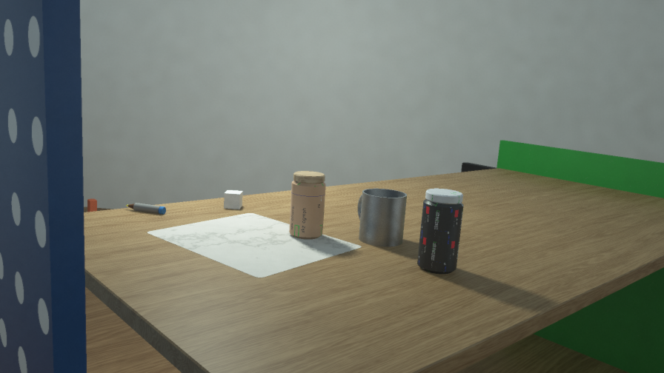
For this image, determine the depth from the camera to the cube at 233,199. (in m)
1.33 meters
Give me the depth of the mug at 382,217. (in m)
1.10 meters
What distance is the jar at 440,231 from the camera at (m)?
0.96 meters
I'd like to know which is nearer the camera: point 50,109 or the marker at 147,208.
Point 50,109
